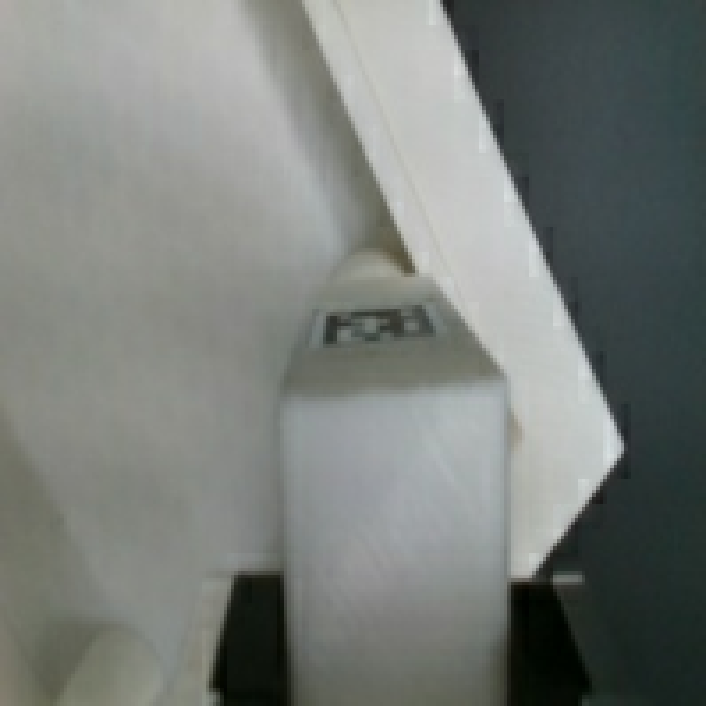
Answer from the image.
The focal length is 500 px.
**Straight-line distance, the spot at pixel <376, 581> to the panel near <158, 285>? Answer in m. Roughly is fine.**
Roughly 0.11 metres in a straight line.

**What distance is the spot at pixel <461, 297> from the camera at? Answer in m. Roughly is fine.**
The spot at pixel <461, 297> sits about 0.13 metres away.

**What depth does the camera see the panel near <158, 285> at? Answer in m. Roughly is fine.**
It's roughly 0.15 metres from the lens.

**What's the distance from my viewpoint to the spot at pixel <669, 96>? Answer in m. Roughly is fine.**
About 0.15 metres from the camera.

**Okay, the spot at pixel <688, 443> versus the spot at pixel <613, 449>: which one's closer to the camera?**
Looks like the spot at pixel <613, 449>.

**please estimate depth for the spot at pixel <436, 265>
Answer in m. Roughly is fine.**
Its depth is about 0.13 metres.

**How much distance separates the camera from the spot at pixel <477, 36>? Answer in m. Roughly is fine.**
Around 0.15 metres.

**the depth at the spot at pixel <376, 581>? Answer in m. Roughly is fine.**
Maybe 0.06 metres.

